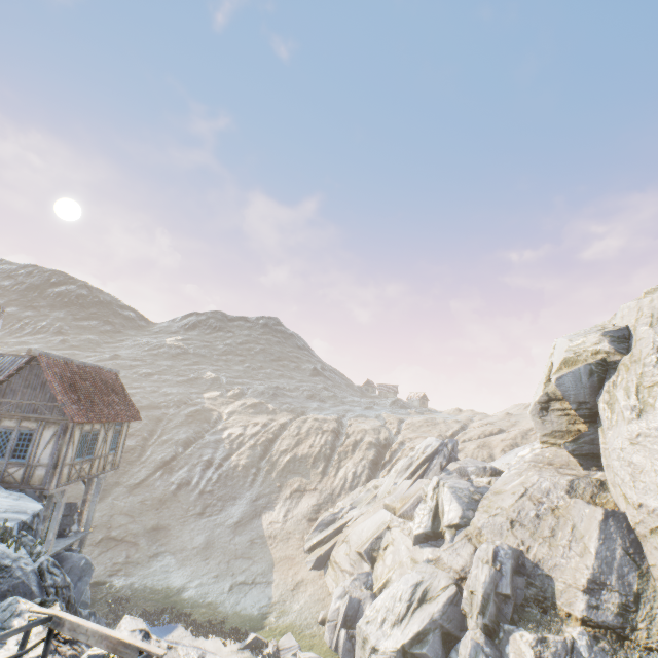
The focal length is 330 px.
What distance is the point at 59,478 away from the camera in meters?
15.0

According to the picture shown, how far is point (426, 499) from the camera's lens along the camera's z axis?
83.8 feet

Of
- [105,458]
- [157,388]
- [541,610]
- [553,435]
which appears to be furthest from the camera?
[157,388]

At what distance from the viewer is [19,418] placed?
15156mm

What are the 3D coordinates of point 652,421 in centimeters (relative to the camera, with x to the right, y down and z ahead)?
(1478, 421, 1504)

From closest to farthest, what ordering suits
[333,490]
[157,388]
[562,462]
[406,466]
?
[562,462], [406,466], [333,490], [157,388]

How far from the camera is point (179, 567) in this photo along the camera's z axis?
27547 millimetres

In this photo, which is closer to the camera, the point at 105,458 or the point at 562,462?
the point at 105,458

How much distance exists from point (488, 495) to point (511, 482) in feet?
5.99

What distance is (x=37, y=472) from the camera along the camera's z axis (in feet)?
48.5

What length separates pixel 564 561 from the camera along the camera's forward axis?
16219 millimetres

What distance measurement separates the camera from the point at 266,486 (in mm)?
39688

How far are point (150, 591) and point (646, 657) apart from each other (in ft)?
94.6

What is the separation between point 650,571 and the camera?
14.2 m

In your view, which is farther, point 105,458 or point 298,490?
point 298,490

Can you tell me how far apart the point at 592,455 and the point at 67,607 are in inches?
1036

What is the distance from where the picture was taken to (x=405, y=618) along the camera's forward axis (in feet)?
58.2

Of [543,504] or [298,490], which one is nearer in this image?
[543,504]

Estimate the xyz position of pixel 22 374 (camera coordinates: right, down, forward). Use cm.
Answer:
(-1449, 216, 1553)

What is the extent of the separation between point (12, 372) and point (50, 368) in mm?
1387

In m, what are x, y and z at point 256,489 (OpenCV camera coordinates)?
(-8.62, 19.13, 39.12)

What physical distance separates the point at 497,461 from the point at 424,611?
2076 cm

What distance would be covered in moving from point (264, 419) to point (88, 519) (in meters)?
40.0
